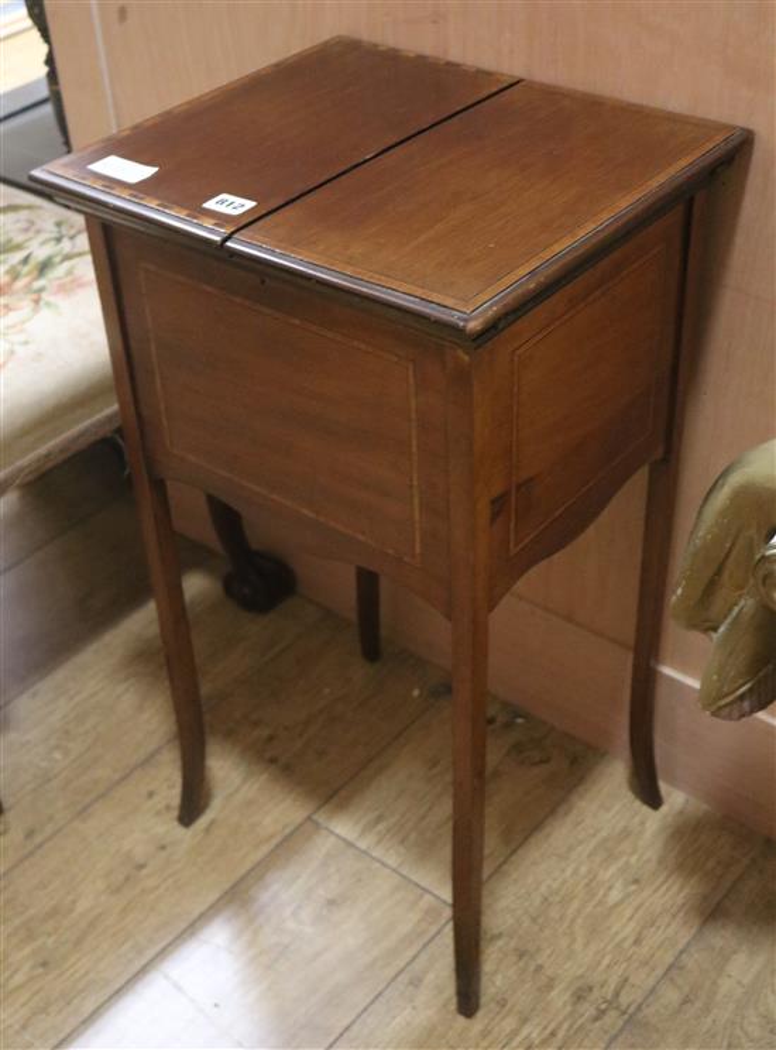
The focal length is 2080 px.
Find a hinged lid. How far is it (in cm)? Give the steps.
Location: (493, 203)
Edge pixels: (230, 250), (742, 131)
Size in the image = sqrt((742 - 230)^2 + (250 - 131)^2) = 526 px
Actual size ≈ 41.3 cm
Distance = focal length * actual size / size in the image = 2080 * 41.3 / 526 = 163.3 cm
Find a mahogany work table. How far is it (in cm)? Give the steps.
Location: (402, 342)
Edge pixels: (325, 45), (473, 1012)
Size in the image = sqrt((473 - 325)^2 + (1012 - 45)^2) = 978 px
Actual size ≈ 80.2 cm
Distance = focal length * actual size / size in the image = 2080 * 80.2 / 978 = 170.6 cm
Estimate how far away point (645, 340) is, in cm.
176.4
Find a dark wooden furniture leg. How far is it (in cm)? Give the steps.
Location: (663, 520)
Edge pixels: (638, 795), (701, 189)
Size in the image = sqrt((701 - 638)^2 + (795 - 189)^2) = 609 px
Actual size ≈ 57.9 cm
Distance = focal length * actual size / size in the image = 2080 * 57.9 / 609 = 197.8 cm
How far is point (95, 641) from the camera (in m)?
2.439
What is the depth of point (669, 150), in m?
1.689
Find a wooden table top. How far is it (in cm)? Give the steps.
Location: (407, 174)
Edge pixels: (34, 174), (728, 157)
Size in the image = sqrt((728 - 34)^2 + (174 - 157)^2) = 694 px
Actual size ≈ 56.3 cm
Distance = focal length * actual size / size in the image = 2080 * 56.3 / 694 = 168.7 cm
